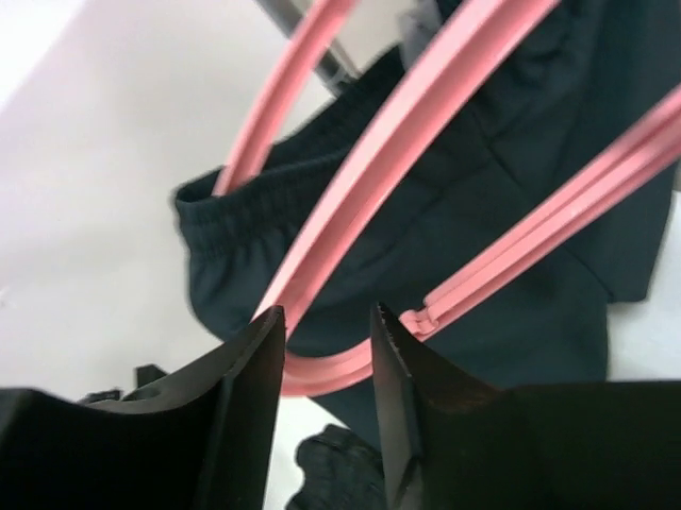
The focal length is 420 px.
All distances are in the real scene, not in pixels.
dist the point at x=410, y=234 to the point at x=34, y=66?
About 503 mm.
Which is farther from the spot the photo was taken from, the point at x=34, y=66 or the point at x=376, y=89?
The point at x=34, y=66.
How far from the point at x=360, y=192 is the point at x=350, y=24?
About 586 mm.
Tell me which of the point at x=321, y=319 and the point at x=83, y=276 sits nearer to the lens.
The point at x=321, y=319.
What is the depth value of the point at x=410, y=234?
About 280 mm.
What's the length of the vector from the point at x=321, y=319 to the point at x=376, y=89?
About 145 mm.
